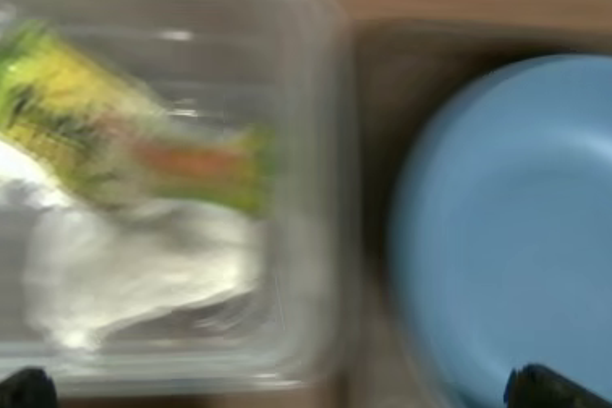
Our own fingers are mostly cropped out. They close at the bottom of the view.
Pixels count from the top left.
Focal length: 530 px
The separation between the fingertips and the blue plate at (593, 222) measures 0.250 metres.
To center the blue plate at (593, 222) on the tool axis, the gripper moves 0.168 metres to the right and 0.057 metres down.
